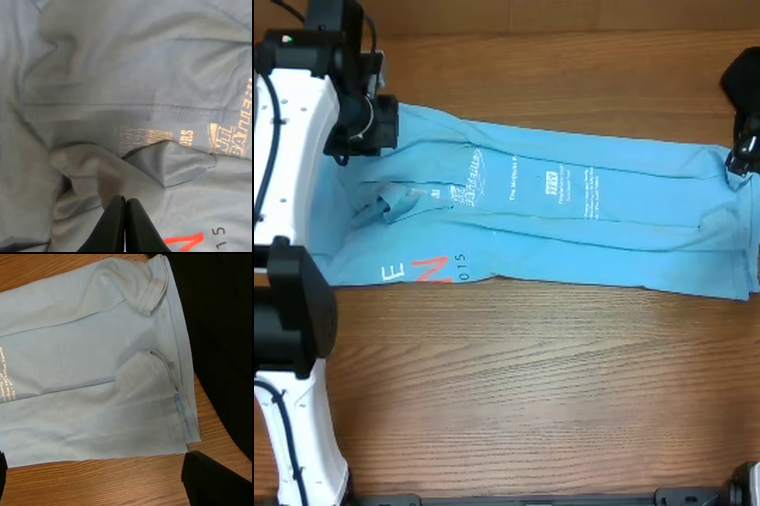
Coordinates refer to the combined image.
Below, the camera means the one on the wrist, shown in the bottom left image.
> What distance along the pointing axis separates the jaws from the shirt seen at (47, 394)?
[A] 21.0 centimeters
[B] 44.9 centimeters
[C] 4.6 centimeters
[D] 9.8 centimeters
A
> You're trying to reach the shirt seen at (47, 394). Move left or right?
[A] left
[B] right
A
